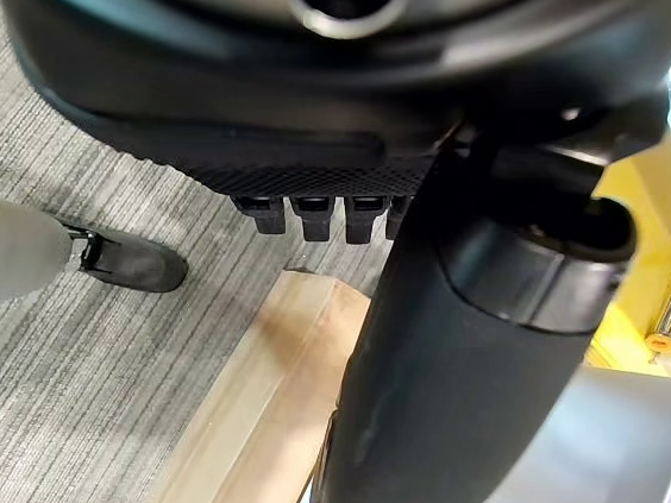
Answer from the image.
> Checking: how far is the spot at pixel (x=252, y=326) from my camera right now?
~20.9 in
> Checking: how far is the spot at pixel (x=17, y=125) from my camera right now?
~17.8 in
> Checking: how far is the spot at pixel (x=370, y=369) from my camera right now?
~2.9 in
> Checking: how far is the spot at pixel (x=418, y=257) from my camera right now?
~2.5 in
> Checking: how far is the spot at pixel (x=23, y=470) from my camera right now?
~17.5 in
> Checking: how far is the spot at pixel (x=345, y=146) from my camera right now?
~2.4 in
